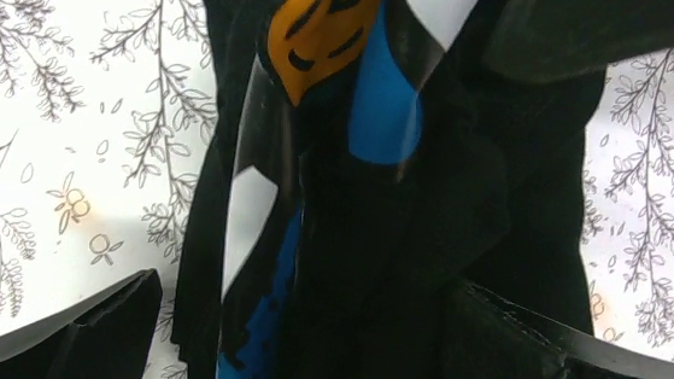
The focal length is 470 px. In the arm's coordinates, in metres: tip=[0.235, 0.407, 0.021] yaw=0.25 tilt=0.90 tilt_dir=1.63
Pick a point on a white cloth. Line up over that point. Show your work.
White cloth: pixel (40, 199)
Where the gripper would land: (292, 281)
Error right in the picture ≈ -0.077 m
Error up in the picture ≈ 0.026 m
Picture right, in the arm's axes = (cos(yaw), sin(yaw)) = (cos(0.25), sin(0.25)) = (0.969, 0.247)
Picture up, in the arm's axes = (-sin(yaw), cos(yaw)) = (-0.247, 0.969)
Move = error right * picture right + error up * picture up = -0.077 * (0.969, 0.247) + 0.026 * (-0.247, 0.969) = (-0.081, 0.006) m
Goal = tip + move = (0.235, 0.407) + (-0.081, 0.006) = (0.154, 0.413) m
Distance to move = sqrt((-0.081)^2 + 0.006^2) = 0.081 m
Lined up before moving (within 0.02 m)? 0.081 >= 0.02, so no
